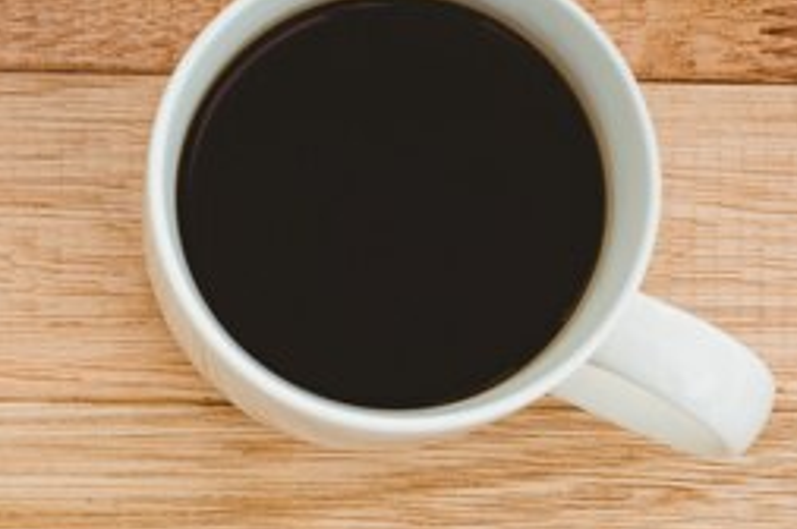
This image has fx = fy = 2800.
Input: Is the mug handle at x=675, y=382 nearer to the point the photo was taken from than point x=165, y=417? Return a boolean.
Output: True
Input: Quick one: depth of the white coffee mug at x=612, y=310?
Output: Approximately 46.9 centimeters.
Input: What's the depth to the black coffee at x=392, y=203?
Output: About 50.7 centimeters from the camera.
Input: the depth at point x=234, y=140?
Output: About 50.1 centimeters from the camera.
